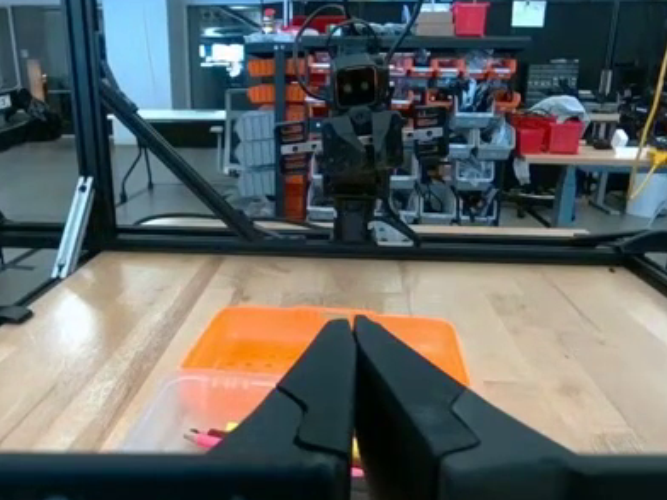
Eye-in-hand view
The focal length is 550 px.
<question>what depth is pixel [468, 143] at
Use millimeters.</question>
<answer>2189</answer>
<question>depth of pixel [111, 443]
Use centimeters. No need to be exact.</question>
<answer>37</answer>
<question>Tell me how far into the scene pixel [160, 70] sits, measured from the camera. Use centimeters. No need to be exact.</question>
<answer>444</answer>
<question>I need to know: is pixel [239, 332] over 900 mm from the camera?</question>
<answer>no</answer>
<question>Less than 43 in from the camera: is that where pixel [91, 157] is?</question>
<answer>yes</answer>
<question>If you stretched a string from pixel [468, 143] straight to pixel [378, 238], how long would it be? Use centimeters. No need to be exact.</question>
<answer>152</answer>
